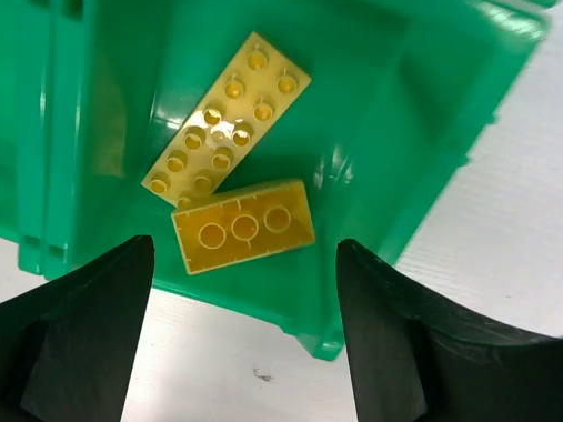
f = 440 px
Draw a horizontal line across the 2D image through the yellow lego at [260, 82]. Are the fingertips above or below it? below
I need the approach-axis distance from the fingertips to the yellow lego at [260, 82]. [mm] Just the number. 73
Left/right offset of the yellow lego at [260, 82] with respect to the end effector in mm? right 6
